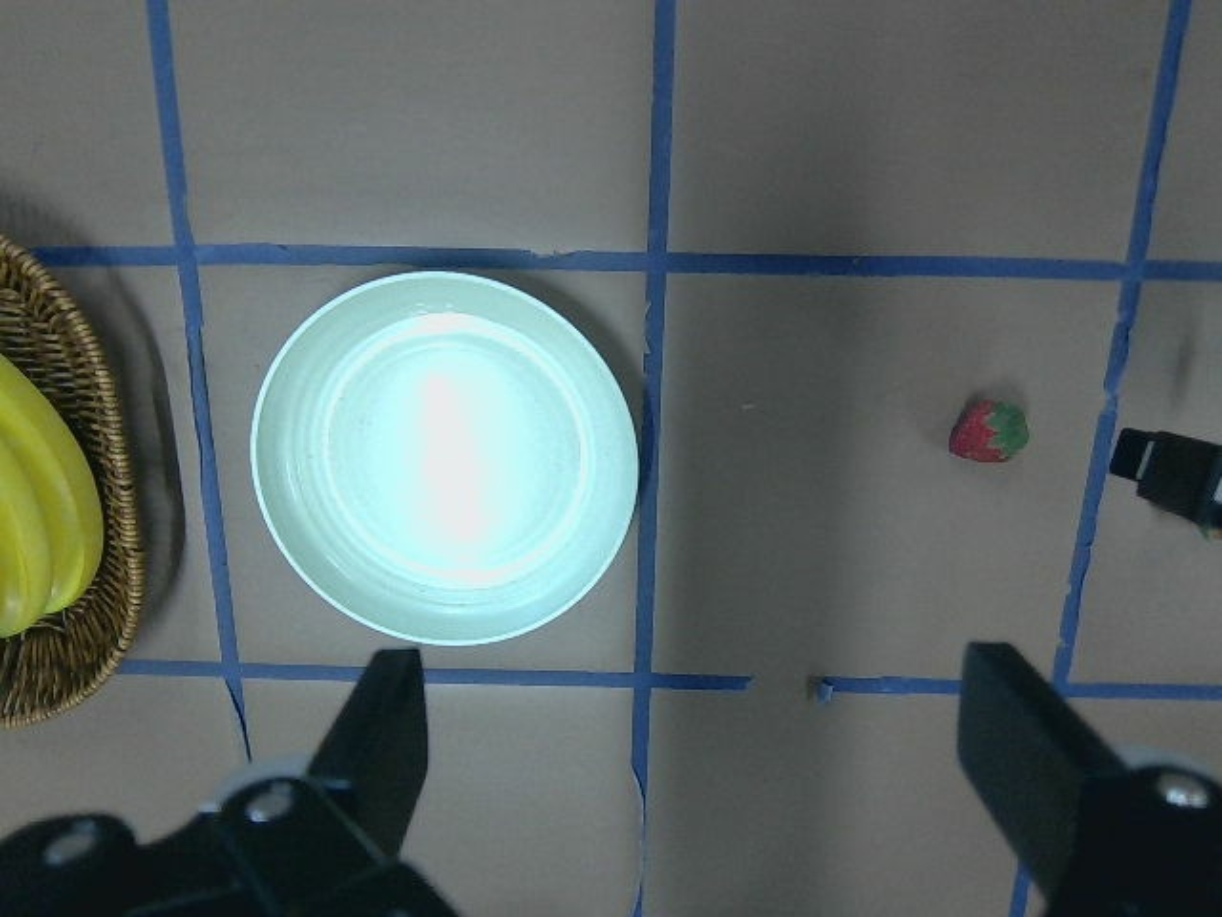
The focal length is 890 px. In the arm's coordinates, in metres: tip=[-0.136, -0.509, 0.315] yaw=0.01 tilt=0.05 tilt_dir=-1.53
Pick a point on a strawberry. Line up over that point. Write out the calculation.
Strawberry: at (990, 430)
Spot straight below the gripper: (660, 377)
Gap right in the picture ≈ 0.161 m
Gap up in the picture ≈ -0.025 m
Picture right, in the arm's axes = (cos(yaw), sin(yaw)) = (cos(0.01), sin(0.01)) = (1.000, 0.010)
Picture up, in the arm's axes = (-sin(yaw), cos(yaw)) = (-0.010, 1.000)
Move = gap right * picture right + gap up * picture up = 0.161 * (1.000, 0.010) + (-0.025) * (-0.010, 1.000) = (0.161, -0.023) m
Goal = tip + move = (-0.136, -0.509) + (0.161, -0.023) = (0.025, -0.532) m
Length of the move = sqrt(0.161^2 + (-0.023)^2) = 0.163 m
Lined up already (within 0.02 m)? 0.163 >= 0.02, so no
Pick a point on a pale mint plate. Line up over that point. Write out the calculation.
Pale mint plate: at (443, 440)
Spot straight below the gripper: (660, 377)
Gap right in the picture ≈ -0.114 m
Gap up in the picture ≈ -0.031 m
Picture right, in the arm's axes = (cos(yaw), sin(yaw)) = (cos(0.01), sin(0.01)) = (1.000, 0.010)
Picture up, in the arm's axes = (-sin(yaw), cos(yaw)) = (-0.010, 1.000)
Move = gap right * picture right + gap up * picture up = -0.114 * (1.000, 0.010) + (-0.031) * (-0.010, 1.000) = (-0.114, -0.032) m
Goal = tip + move = (-0.136, -0.509) + (-0.114, -0.032) = (-0.250, -0.541) m
Length of the move = sqrt((-0.114)^2 + (-0.032)^2) = 0.118 m
Lined up already (within 0.02 m)? 0.118 >= 0.02, so no
